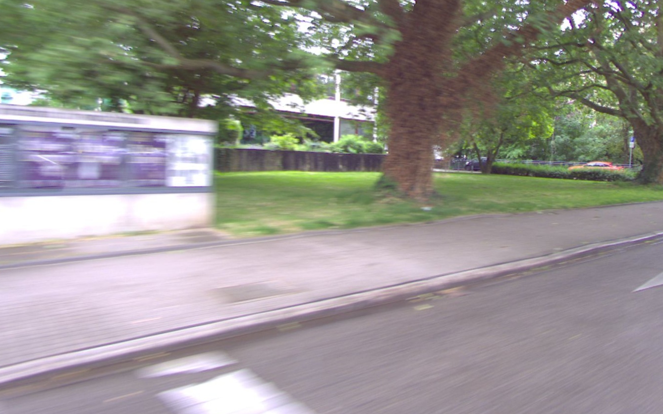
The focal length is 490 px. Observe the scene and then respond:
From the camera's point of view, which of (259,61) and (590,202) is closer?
(259,61)

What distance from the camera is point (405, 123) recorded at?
12696 millimetres

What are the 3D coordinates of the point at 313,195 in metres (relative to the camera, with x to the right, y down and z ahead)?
(-0.47, -0.32, 14.01)

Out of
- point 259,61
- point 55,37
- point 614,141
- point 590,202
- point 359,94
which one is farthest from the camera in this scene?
point 614,141

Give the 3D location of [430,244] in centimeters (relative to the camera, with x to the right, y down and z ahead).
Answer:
(166, 60, 816)

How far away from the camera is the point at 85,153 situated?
753 cm

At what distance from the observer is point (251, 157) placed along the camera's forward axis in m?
28.0

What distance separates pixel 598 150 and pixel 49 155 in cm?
4504

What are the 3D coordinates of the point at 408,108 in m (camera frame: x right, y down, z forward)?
(2.01, -2.47, 12.53)

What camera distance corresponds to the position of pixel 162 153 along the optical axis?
26.7 feet

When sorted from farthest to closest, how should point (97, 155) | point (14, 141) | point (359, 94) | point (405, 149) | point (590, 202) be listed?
1. point (359, 94)
2. point (590, 202)
3. point (405, 149)
4. point (97, 155)
5. point (14, 141)

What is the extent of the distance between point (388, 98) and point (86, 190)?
7.59 meters

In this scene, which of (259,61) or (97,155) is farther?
(259,61)

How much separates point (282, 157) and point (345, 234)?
21.3 m

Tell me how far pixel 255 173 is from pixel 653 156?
66.9 feet

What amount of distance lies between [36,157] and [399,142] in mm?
7997

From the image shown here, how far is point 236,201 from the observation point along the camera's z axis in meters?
12.2

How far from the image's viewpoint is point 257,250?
738 cm

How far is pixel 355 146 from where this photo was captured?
34.4m

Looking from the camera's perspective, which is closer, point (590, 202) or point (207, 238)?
point (207, 238)

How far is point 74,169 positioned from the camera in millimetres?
7410

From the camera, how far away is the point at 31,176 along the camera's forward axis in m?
7.15

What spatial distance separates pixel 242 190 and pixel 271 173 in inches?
386
